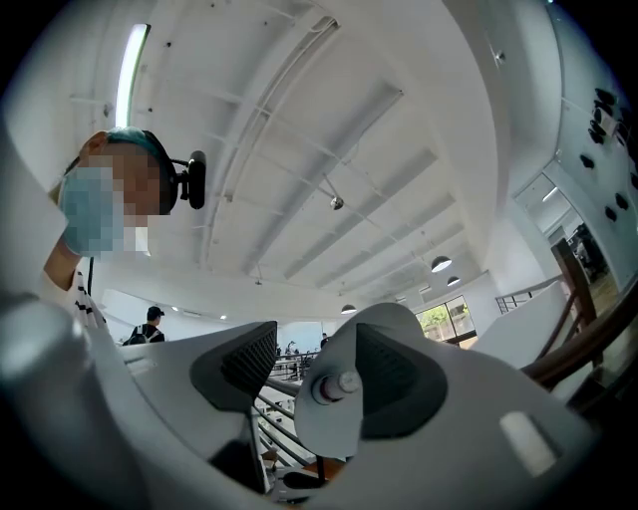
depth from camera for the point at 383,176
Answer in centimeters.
286.8
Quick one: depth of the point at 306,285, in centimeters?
617.2
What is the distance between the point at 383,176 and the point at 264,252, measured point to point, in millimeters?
3535
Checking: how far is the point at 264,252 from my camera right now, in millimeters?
4125
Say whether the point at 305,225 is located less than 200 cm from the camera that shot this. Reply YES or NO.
NO.
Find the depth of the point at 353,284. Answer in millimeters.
6303
